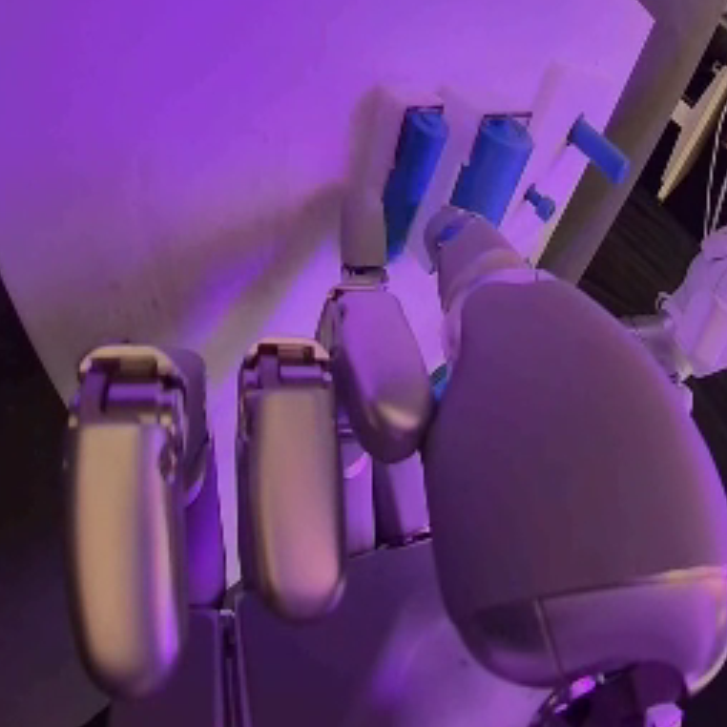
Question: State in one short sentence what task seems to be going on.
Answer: A robot hand seems to be handling blue pegs that fit in pale holders on a table.

Question: how far is the point at <164, 287> from the spot at pixel <493, 167> in real life
Round it. Use a full sentence.
Answer: The estimated distance from the point at <164, 287> to the spot at pixel <493, 167> is 12 cm.

Question: Find the distance between the point at <147, 84> and the camera. Round it. Use a full sentence.
Answer: The point at <147, 84> is at a depth of 7 cm.

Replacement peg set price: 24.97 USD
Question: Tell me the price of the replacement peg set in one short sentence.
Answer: The replacement peg set costs 24.97 USD.

Question: How much distance lies between the point at <238, 18> and the point at <299, 290>, point to point? Round it. Use a full sentence.
Answer: The distance from the point at <238, 18> to the point at <299, 290> is 9 cm.

Question: checking depth order, the spot at pixel <493, 167> or the point at <238, 18> nearer the camera? Use a full sentence.
Answer: Comparing the spot at pixel <493, 167> and the point at <238, 18>, the smaller distance from the camera belongs to the point at <238, 18>.

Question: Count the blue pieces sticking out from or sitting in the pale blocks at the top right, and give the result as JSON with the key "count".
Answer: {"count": 4}

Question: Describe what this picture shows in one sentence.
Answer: A metallic robot hand reaches over a pale table under purple light, near several blue cylindrical pieces set in pale blocks.

